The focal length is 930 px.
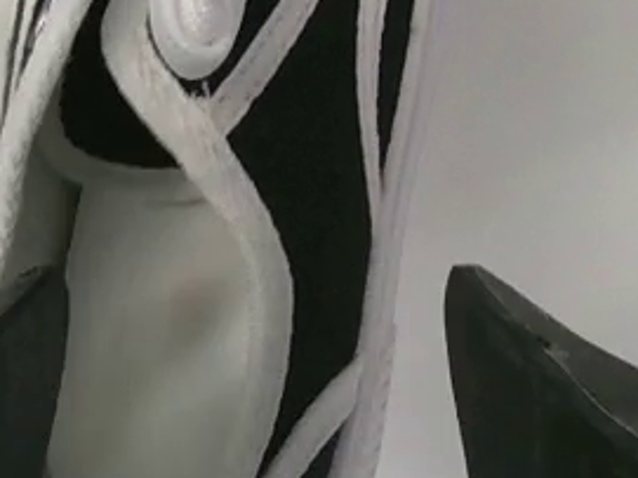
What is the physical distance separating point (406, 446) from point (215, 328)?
0.250 meters

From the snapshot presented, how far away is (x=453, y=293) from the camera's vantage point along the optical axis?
0.496 ft

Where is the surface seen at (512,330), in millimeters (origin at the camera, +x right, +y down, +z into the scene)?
(23, 11, 114)

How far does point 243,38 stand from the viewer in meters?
0.152

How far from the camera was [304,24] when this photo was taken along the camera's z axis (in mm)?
159

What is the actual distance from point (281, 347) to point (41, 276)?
4.0 cm

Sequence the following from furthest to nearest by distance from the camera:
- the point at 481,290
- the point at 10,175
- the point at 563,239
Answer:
the point at 563,239, the point at 10,175, the point at 481,290

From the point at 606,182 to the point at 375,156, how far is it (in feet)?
0.916

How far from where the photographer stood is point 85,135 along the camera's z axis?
0.179 meters

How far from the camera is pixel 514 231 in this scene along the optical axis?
41.9cm

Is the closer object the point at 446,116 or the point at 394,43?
the point at 394,43

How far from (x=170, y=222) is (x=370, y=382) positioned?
1.97 inches

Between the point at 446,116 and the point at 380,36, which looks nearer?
the point at 380,36

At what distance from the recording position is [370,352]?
0.565 ft

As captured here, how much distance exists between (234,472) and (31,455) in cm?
3.5

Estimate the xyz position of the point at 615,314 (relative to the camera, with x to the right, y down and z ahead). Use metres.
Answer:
(0.130, 0.032, 0.415)

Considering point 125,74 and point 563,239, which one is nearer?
point 125,74

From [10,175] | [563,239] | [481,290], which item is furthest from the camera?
[563,239]

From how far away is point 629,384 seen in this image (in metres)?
0.098

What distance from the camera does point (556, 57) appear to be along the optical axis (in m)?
0.427

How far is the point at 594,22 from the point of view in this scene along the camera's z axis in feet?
1.407

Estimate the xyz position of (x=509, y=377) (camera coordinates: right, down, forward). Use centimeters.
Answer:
(2.3, 1.7, 11.4)

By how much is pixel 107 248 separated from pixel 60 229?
0.033 feet
